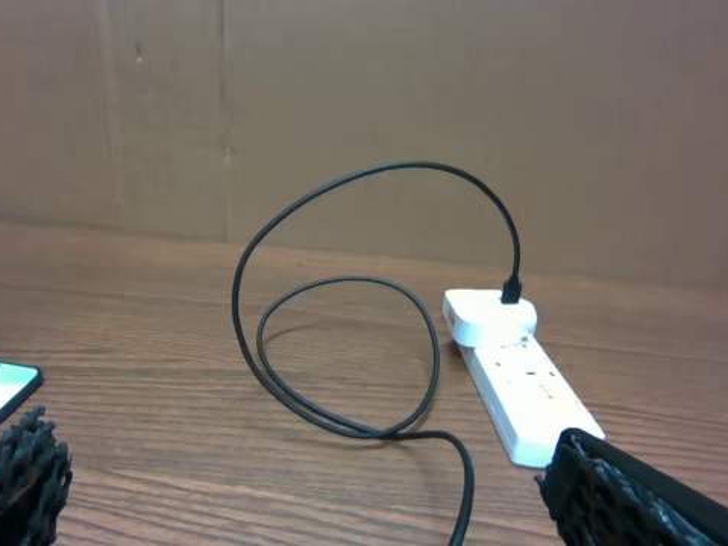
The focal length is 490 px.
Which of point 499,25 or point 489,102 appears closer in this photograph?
point 499,25

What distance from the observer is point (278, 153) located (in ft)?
1.914

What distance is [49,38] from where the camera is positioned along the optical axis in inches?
20.90

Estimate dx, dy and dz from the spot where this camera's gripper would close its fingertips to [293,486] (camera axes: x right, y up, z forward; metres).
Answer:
(-0.034, -0.098, 0.209)

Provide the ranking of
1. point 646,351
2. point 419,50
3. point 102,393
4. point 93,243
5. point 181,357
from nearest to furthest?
point 102,393 < point 181,357 < point 646,351 < point 419,50 < point 93,243

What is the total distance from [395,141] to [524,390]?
1.059 ft

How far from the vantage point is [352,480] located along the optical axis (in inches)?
12.32

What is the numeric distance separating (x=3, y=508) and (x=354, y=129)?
1.778 ft

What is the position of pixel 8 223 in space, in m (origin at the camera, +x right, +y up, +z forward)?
(-0.477, 0.066, 0.612)

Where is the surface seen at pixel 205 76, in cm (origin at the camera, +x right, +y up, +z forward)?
(-18.2, 22.5, 54.7)

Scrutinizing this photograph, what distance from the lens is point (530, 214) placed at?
61.1 cm

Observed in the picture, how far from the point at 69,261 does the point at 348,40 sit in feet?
1.318

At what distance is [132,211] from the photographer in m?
0.618

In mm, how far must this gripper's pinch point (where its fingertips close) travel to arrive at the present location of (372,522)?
224

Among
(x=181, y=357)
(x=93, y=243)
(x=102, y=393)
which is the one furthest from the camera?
(x=93, y=243)

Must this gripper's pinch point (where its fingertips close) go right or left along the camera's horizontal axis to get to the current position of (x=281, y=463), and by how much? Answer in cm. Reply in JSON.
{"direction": "left", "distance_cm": 4.4}

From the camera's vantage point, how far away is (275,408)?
0.362 m

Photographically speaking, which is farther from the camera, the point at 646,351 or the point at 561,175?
the point at 561,175

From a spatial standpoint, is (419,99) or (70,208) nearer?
(419,99)

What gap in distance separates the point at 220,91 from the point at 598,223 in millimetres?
472

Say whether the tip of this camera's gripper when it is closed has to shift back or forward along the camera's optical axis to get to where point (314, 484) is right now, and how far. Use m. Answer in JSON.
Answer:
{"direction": "forward", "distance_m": 0.212}

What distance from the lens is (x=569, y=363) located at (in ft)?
1.507

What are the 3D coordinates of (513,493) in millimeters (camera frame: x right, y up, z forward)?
(93, -139, 320)

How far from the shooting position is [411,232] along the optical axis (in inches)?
24.54

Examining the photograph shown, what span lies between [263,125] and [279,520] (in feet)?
1.427

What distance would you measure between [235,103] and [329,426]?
39.2 centimetres

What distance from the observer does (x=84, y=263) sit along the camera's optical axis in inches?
21.12
